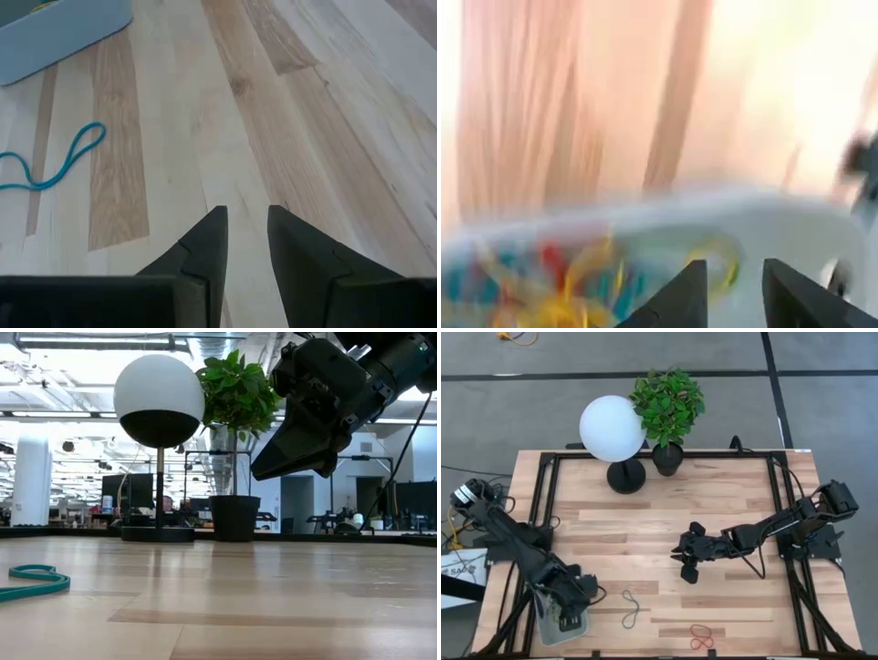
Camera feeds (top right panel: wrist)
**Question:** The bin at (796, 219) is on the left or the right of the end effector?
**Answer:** right

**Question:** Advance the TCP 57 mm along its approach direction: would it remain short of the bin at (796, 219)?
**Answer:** Yep.

